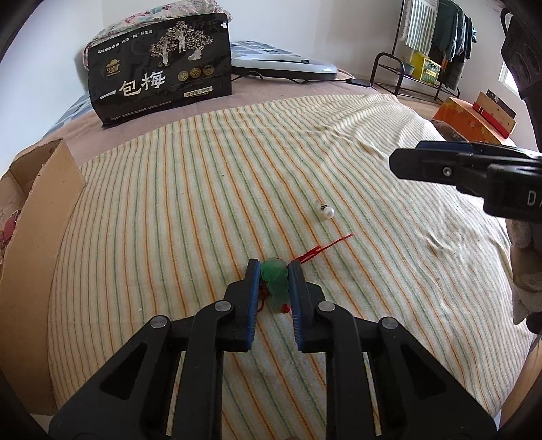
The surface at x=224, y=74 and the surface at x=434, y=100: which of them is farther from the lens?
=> The surface at x=434, y=100.
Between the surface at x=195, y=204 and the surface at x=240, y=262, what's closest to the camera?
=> The surface at x=240, y=262.
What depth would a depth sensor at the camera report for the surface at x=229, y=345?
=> 64 millimeters.
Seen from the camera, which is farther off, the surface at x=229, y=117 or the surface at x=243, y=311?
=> The surface at x=229, y=117.
